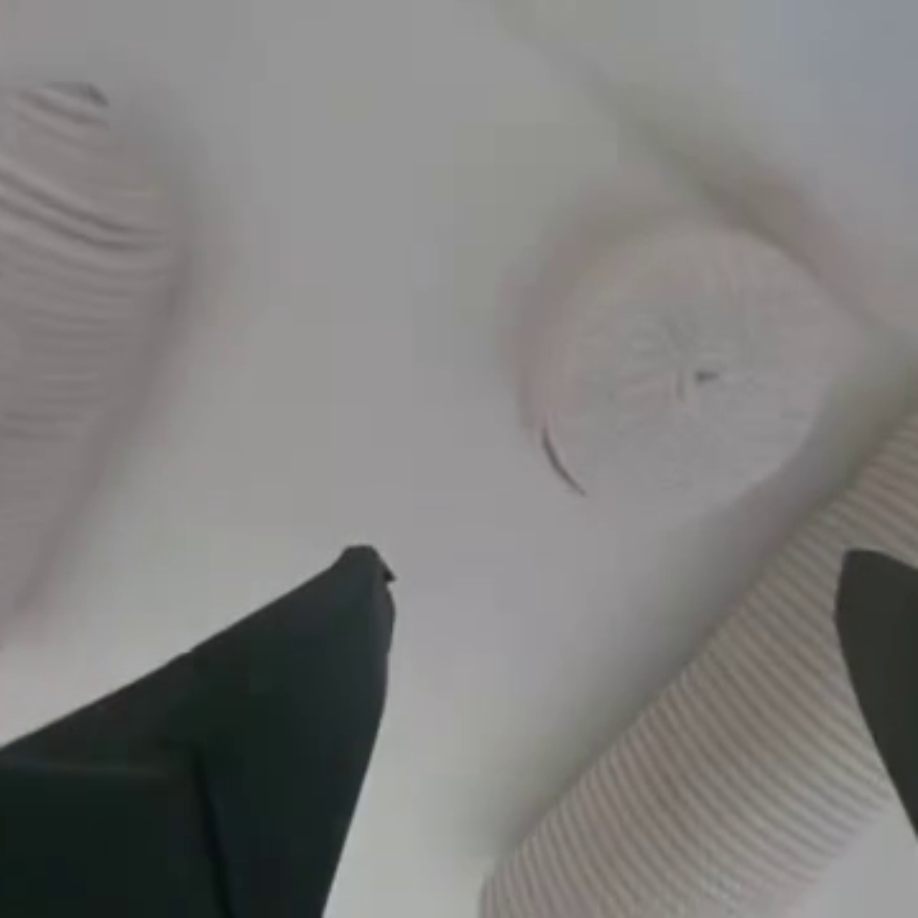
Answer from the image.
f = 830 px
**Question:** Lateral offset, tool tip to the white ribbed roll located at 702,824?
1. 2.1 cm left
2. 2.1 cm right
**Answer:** 2. 2.1 cm right

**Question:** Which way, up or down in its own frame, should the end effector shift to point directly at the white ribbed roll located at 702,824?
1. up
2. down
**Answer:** 2. down

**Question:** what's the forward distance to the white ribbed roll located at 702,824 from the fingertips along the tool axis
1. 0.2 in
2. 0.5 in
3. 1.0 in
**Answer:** 3. 1.0 in

